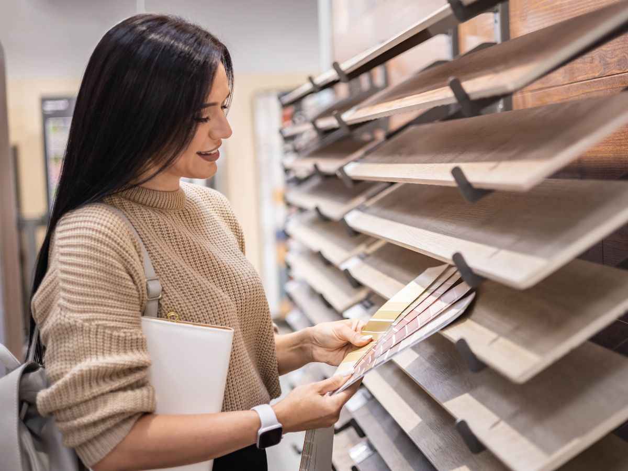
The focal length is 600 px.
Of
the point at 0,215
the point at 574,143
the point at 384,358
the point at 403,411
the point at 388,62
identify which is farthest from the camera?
the point at 0,215

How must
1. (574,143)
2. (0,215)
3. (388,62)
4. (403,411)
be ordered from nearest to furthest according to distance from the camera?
1. (574,143)
2. (403,411)
3. (388,62)
4. (0,215)

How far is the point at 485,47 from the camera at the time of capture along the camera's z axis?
130cm

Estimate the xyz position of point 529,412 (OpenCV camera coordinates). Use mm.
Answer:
(317, 260, 876)

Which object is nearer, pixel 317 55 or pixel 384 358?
pixel 384 358

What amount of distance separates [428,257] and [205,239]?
1.74 feet

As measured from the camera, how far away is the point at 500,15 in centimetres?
152

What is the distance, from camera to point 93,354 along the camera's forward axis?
3.23 feet

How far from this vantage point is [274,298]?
5660 mm

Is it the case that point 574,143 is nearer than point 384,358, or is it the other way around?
point 574,143

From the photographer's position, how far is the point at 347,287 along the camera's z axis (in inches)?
77.0

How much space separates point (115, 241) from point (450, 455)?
72 cm

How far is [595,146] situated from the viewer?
1.24 meters

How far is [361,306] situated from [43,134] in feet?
12.9

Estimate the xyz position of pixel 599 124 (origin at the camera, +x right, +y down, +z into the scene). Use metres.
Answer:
(0.37, -0.14, 0.77)

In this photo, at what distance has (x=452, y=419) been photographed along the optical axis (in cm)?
118

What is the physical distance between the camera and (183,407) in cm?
112

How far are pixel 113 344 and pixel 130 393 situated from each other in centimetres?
9

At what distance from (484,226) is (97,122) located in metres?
0.75

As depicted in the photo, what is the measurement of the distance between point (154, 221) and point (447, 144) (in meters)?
0.62

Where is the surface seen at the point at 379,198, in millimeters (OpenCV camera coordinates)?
(176, -101, 1607)

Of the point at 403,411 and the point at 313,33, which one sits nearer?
the point at 403,411

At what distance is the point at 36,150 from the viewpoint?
4.77m
